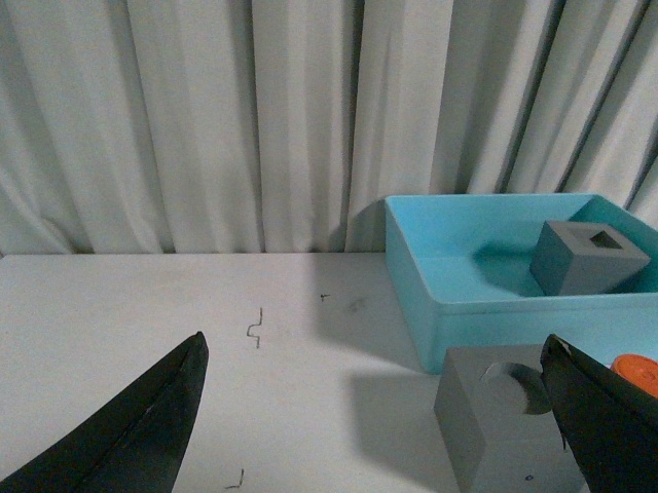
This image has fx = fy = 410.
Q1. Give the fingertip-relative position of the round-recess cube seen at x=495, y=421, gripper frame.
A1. Right 107 millimetres; down 173 millimetres; forward 108 millimetres

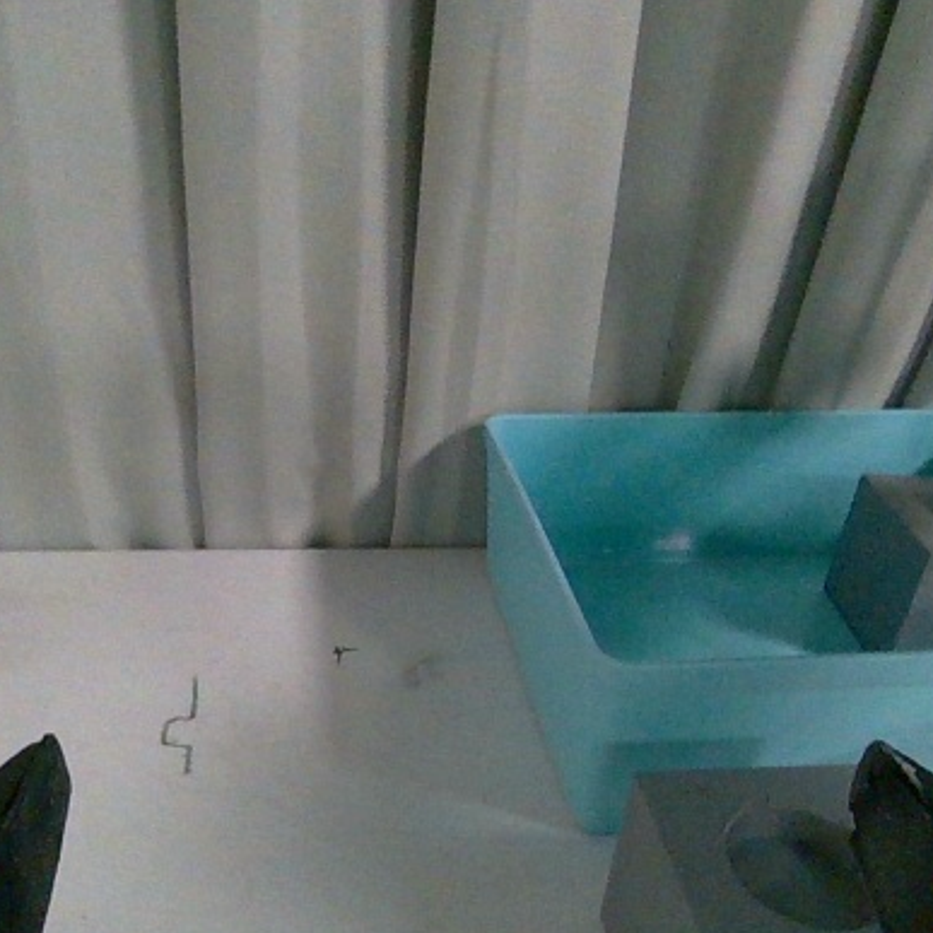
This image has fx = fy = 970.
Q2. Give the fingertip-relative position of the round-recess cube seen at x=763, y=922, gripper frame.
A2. Right 115 millimetres; down 171 millimetres; forward 115 millimetres

